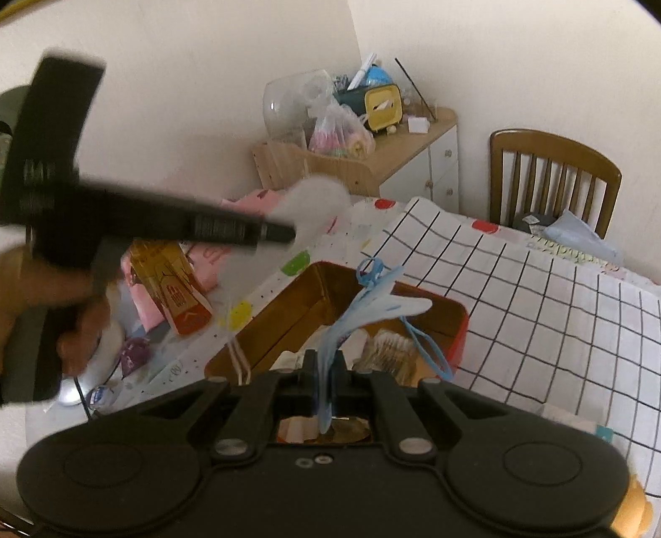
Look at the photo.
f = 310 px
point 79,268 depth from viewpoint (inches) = 4
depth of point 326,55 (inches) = 34
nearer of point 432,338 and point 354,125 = point 432,338
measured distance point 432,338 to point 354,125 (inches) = 22
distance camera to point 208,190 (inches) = 27
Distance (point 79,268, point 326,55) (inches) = 41
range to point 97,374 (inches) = 14
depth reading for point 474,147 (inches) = 38
